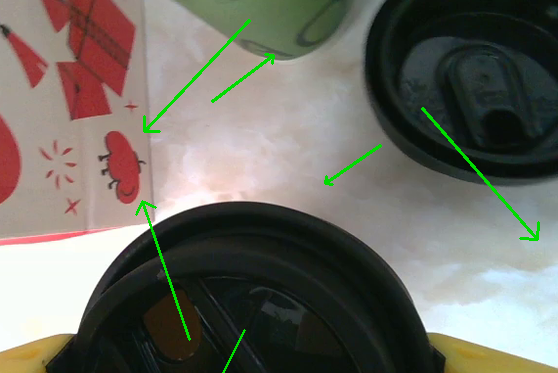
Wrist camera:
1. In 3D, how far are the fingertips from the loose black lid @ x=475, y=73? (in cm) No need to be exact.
about 14 cm
